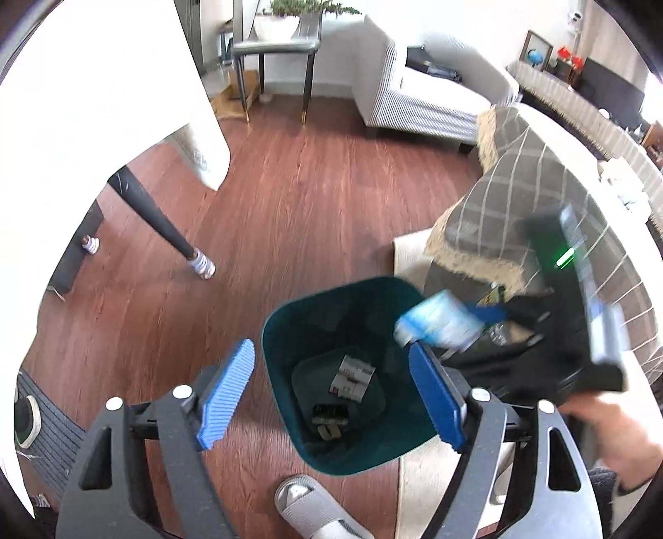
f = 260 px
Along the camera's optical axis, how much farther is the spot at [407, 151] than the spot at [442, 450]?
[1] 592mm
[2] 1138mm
[1] 592mm
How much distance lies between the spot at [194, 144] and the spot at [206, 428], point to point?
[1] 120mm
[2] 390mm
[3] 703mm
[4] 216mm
[2] 390mm
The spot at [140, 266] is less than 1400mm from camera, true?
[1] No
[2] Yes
[2] Yes
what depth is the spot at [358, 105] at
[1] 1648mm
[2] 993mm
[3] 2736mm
[2] 993mm
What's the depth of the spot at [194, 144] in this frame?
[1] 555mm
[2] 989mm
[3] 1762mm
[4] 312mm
[4] 312mm
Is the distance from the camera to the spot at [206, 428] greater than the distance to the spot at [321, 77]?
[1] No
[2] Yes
[1] No
